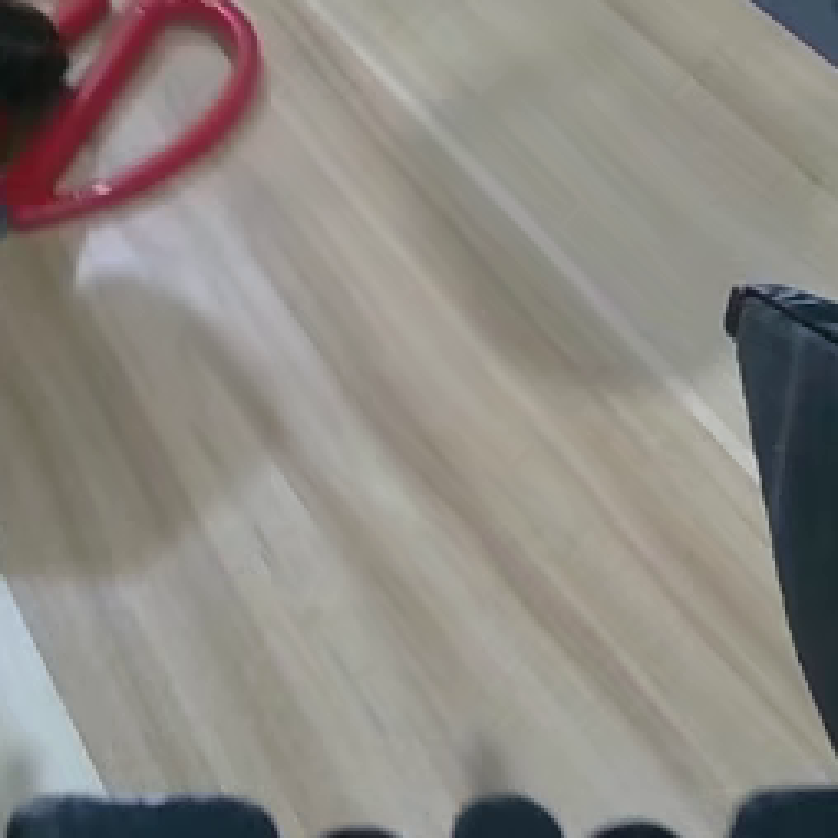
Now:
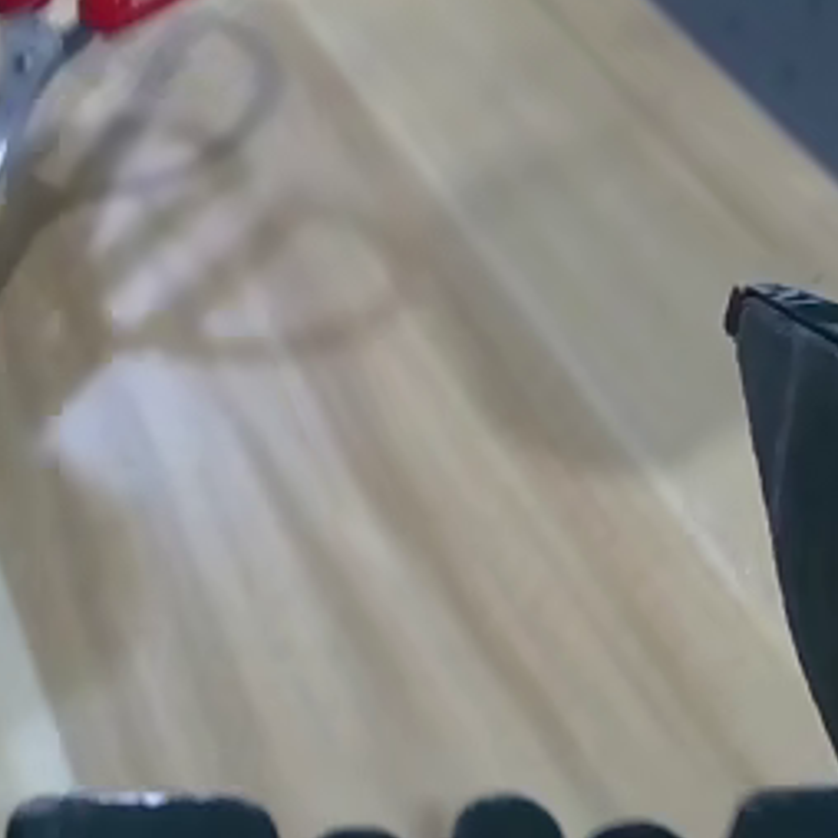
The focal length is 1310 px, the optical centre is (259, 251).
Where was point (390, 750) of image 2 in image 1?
[435, 708]
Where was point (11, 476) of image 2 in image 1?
out of view
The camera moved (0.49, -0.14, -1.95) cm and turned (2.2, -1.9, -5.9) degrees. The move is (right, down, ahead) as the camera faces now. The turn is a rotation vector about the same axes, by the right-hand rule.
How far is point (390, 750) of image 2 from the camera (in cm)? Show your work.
In image 1: (435, 708)
Lens distortion: small
With the camera's turn undone = (435, 708) rotated by (-2.2, 1.9, 5.9) degrees = (431, 786)
Disparity in x = 431 - 390 = 41 px
Pixels from centre = 431 - 259 = 172 px
Depth = (focal length * move right - pixels from centre * move ahead) / disparity = (1310 * 0.49 - 172 * (-1.95)) / 41 = (641.9 - (-335.4)) / 41 = 977.3 / 41 = 23.8 cm
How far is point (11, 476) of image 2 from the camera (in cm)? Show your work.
In image 1: out of view, so can't triangulate
Depth by eye ≈ 27.9 cm
